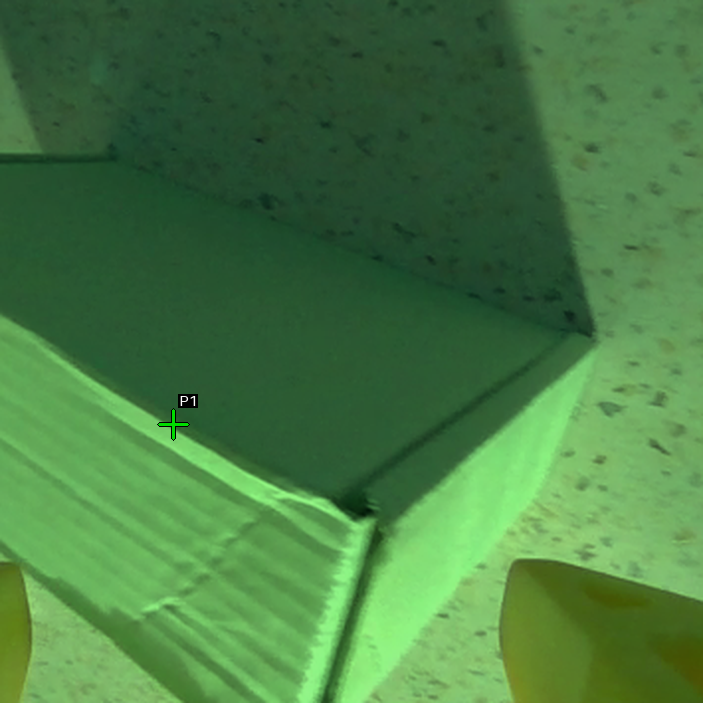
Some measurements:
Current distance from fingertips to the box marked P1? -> The separation between the fingertips and the box marked P1 measures 24mm.
